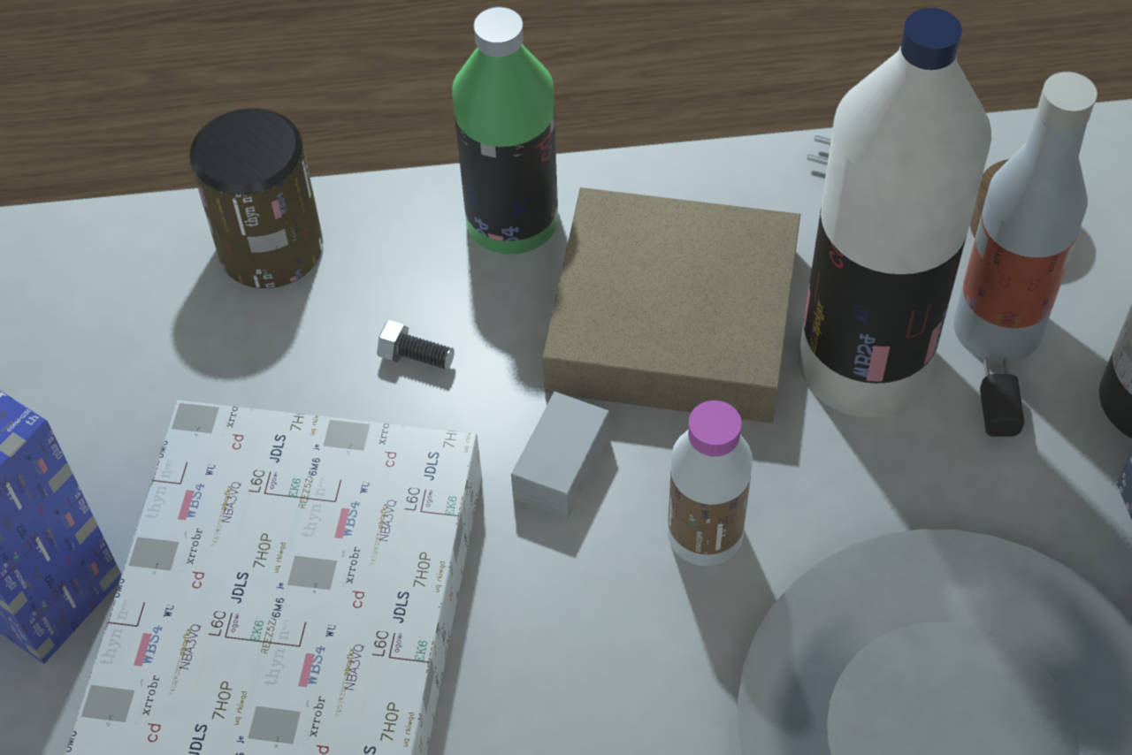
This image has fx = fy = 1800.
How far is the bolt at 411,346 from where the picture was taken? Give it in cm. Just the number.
119.7
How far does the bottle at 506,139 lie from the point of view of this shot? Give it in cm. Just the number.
116.3
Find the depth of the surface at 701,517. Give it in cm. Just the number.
107.3
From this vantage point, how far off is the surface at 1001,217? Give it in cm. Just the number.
109.7
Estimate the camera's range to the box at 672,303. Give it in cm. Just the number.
118.4
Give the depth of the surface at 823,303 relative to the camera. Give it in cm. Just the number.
111.5
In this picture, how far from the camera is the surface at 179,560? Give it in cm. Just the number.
107.4
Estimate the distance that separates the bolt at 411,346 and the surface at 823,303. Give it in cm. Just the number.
27.6
